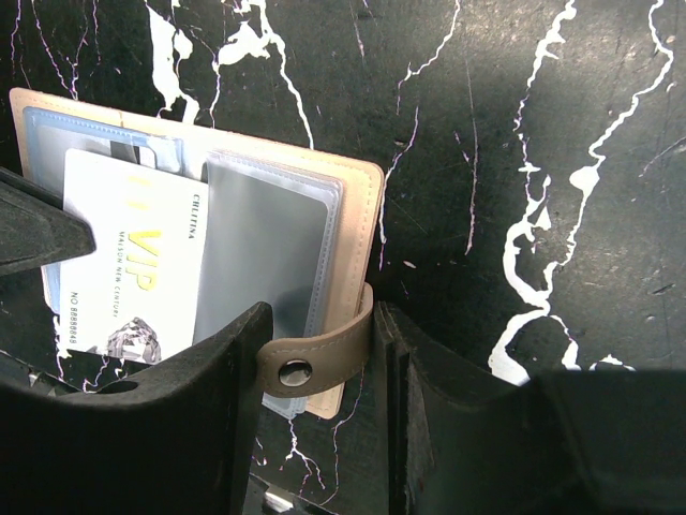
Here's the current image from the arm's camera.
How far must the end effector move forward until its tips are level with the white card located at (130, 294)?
1.8 centimetres

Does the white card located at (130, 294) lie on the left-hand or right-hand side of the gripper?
Left

